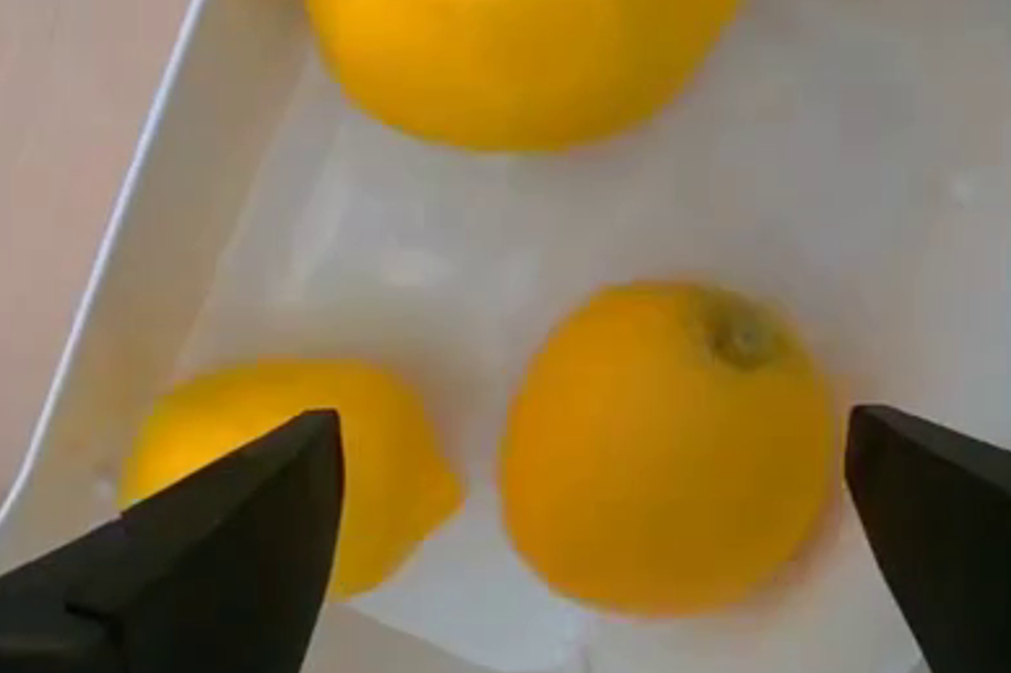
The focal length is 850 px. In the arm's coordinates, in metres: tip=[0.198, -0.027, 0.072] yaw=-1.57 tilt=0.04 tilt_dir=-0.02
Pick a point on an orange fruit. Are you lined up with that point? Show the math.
Orange fruit: pixel (671, 422)
Where the gripper would land: (567, 317)
Error right in the picture ≈ 0.017 m
Error up in the picture ≈ -0.013 m
Picture right, in the arm's axes = (cos(yaw), sin(yaw)) = (cos(-1.57), sin(-1.57)) = (0.001, -1.000)
Picture up, in the arm's axes = (-sin(yaw), cos(yaw)) = (1.000, 0.001)
Move = error right · picture right + error up · picture up = 0.017 · (0.001, -1.000) + (-0.013) · (1.000, 0.001) = (-0.013, -0.017) m
New position = tip + move = (0.198, -0.027) + (-0.013, -0.017) = (0.185, -0.044) m
Distance to move = √((-0.013)² + (-0.017)²) = 0.021 m
Lined up (within 0.02 m)? 0.021 ≥ 0.02, so no
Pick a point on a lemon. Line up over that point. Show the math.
Lemon: pixel (232, 404)
Where the gripper would land: (567, 317)
Error right in the picture ≈ -0.061 m
Error up in the picture ≈ -0.011 m
Picture right, in the arm's axes = (cos(yaw), sin(yaw)) = (cos(-1.57), sin(-1.57)) = (0.001, -1.000)
Picture up, in the arm's axes = (-sin(yaw), cos(yaw)) = (1.000, 0.001)
Move = error right · picture right + error up · picture up = -0.061 · (0.001, -1.000) + (-0.011) · (1.000, 0.001) = (-0.011, 0.061) m
New position = tip + move = (0.198, -0.027) + (-0.011, 0.061) = (0.187, 0.034) m
Distance to move = √((-0.011)² + 0.061²) = 0.062 m
Lined up already (within 0.02 m)? 0.062 ≥ 0.02, so no
